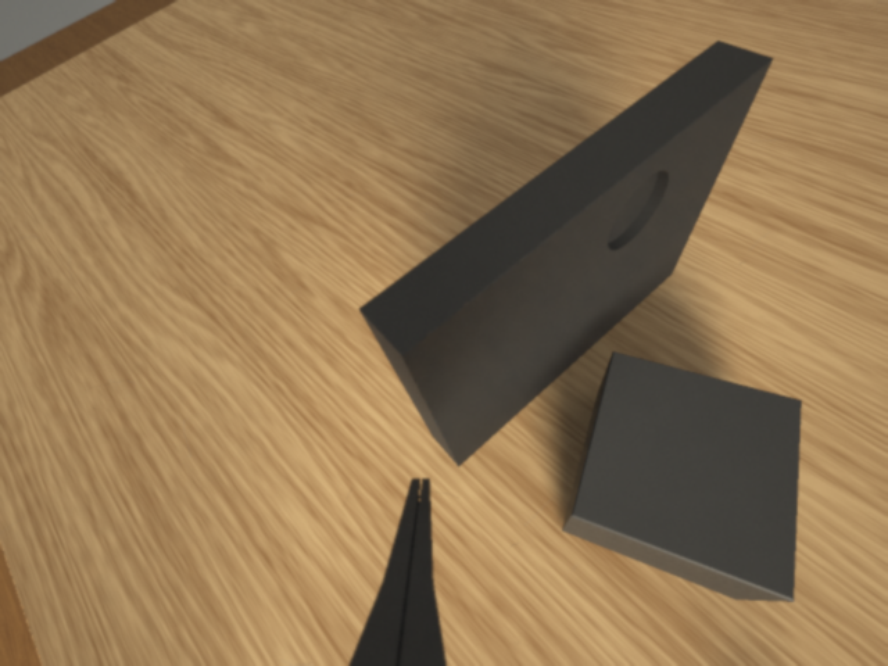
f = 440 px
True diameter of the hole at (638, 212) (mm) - 41 mm
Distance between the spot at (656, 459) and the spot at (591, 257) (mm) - 102 mm
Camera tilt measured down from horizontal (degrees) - 58°
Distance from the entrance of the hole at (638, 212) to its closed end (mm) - 6 mm
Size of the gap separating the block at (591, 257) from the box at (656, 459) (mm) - 25 mm
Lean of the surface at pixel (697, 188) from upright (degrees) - 0°
